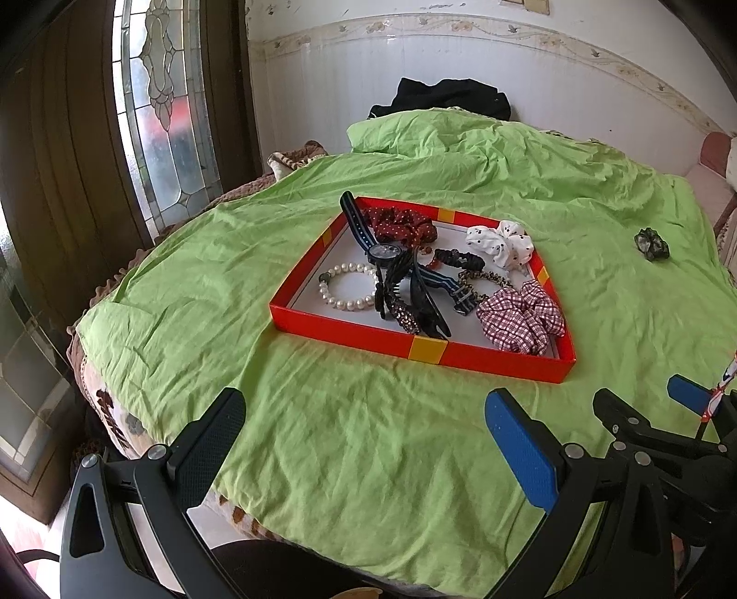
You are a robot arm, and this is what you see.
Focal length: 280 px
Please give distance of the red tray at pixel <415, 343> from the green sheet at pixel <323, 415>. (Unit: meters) Straight line: 0.085 m.
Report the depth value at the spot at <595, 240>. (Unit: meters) About 0.412 m from the camera.
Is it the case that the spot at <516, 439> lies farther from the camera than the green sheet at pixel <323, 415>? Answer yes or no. No
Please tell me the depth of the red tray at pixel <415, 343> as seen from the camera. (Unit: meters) 0.210 m from the camera.
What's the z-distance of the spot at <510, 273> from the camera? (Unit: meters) 0.319 m.
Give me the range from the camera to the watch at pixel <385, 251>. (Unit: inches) I'd say 12.6 in.
